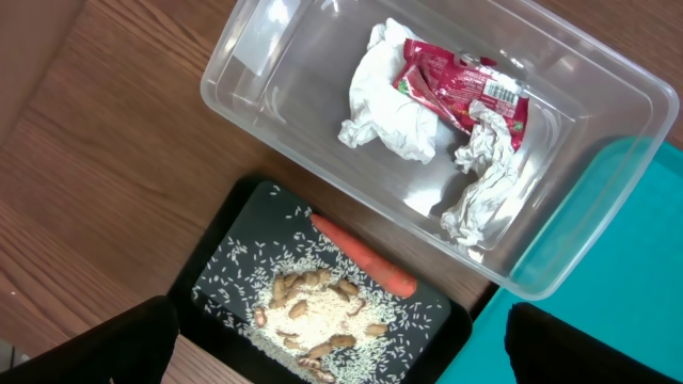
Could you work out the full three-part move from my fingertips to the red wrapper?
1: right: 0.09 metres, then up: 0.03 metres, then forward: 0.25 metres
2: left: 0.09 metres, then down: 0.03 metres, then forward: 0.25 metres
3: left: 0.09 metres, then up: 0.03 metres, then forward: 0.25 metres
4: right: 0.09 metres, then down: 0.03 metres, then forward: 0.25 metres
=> 1: right: 0.09 metres, then up: 0.03 metres, then forward: 0.25 metres
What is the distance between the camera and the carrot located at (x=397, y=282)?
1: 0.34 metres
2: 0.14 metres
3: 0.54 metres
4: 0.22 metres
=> 1: 0.34 metres
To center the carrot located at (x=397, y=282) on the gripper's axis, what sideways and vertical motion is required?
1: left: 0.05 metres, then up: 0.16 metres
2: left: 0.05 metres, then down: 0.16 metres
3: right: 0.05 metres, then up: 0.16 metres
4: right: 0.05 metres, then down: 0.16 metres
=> 4: right: 0.05 metres, then down: 0.16 metres
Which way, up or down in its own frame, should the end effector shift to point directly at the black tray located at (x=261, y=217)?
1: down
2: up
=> 1: down
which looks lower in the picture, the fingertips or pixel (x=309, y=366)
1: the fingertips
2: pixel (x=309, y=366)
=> 2: pixel (x=309, y=366)
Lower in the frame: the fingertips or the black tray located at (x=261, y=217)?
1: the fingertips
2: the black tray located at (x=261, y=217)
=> 1: the fingertips
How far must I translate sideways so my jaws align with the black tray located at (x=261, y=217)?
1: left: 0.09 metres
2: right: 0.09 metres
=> 1: left: 0.09 metres
